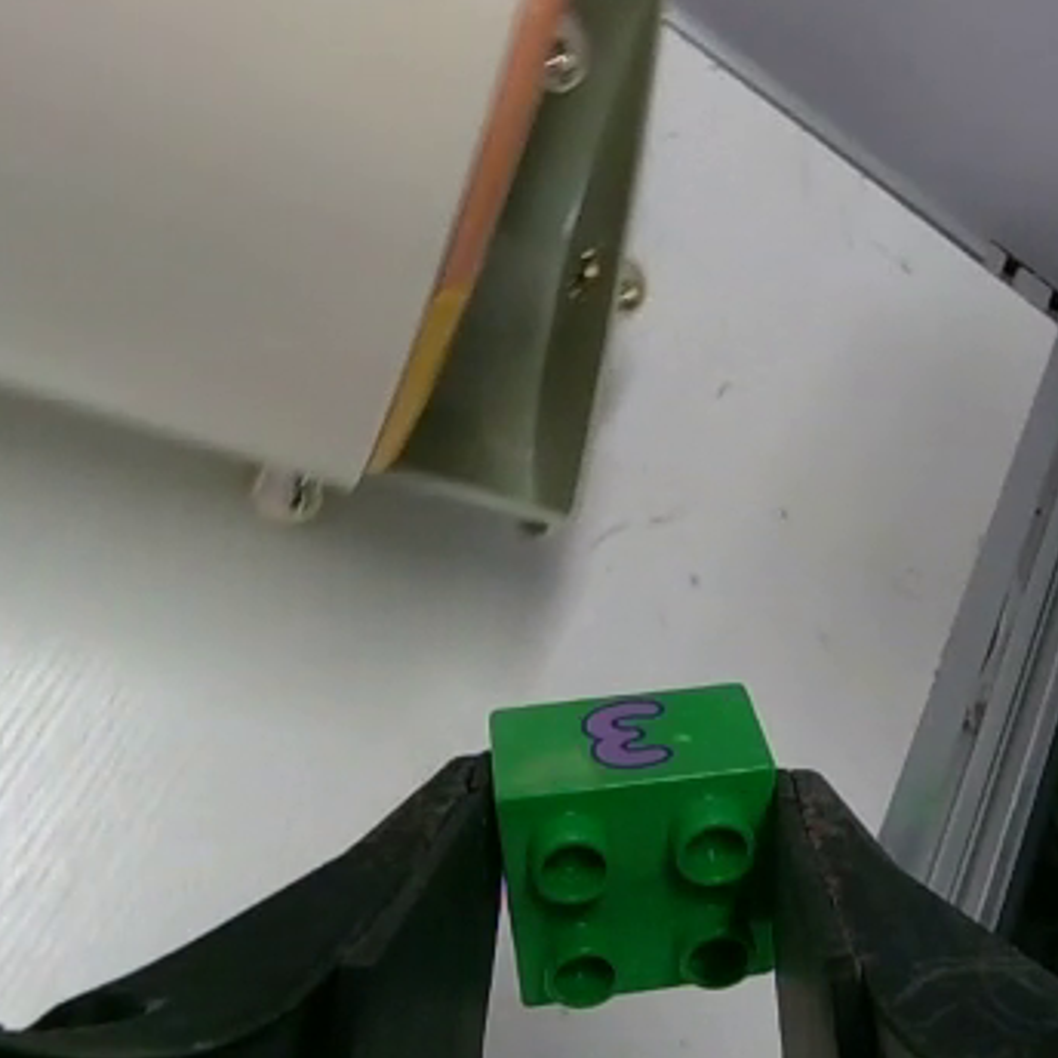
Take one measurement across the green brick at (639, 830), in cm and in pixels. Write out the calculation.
Physical size: about 3.5 cm
Opposite edges: (624, 695), (658, 988)
Apparent size = sqrt((658 - 624)^2 + (988 - 695)^2) = 295 px
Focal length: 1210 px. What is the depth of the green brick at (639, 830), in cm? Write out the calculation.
Distance = focal length * physical size / apparent size = 1210 * 3.5 / 295 = 14.4 cm
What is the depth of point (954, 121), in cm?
57.3
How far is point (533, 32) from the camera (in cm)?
20.1
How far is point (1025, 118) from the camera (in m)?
0.559
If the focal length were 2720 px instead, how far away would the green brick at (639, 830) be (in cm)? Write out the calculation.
Distance = focal length * physical size / apparent size = 2720 * 3.5 / 295 = 32.3 cm
